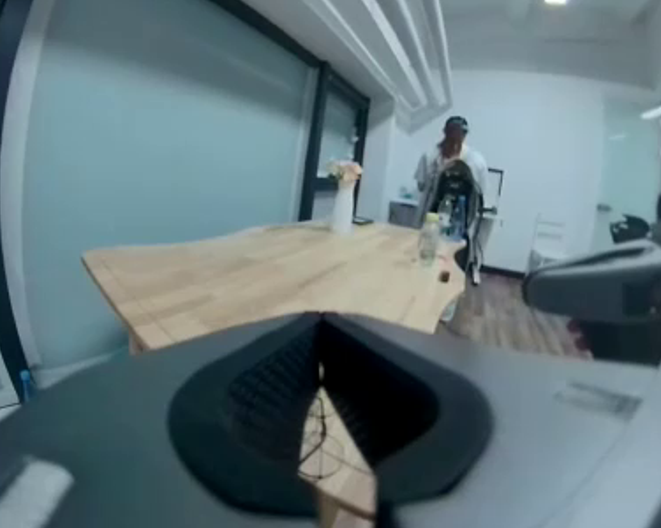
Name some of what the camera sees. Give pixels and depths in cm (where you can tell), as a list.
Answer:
- glasses (316, 444)
- table (259, 271): 67.8 cm

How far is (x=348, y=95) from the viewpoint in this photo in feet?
6.90

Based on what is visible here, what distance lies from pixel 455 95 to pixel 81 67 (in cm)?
385.2

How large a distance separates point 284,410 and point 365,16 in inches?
78.28

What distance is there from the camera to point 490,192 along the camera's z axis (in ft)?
8.79

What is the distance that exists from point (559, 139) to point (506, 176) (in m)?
0.86

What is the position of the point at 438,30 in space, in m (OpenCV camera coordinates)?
(0.787, -1.534, 1.291)

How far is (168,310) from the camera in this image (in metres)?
0.44

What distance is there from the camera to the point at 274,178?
1.62m

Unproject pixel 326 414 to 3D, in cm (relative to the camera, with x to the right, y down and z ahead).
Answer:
(-0.3, 18.3, 32.1)

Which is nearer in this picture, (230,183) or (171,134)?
(171,134)

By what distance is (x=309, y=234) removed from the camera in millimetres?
1123

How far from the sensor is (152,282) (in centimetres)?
51.0

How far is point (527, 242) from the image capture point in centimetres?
296.4

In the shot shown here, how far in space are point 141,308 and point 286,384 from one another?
17.87 inches

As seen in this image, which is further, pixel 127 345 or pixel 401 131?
pixel 401 131

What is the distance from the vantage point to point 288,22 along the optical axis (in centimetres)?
105.5
